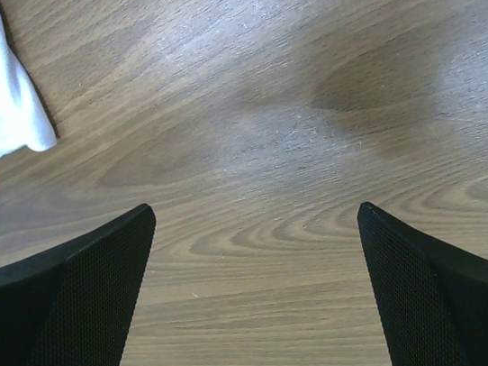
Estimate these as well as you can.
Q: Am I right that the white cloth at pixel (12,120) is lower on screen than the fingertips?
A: no
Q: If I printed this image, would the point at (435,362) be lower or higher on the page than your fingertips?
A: lower
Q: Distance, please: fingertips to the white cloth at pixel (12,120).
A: 16.4 centimeters
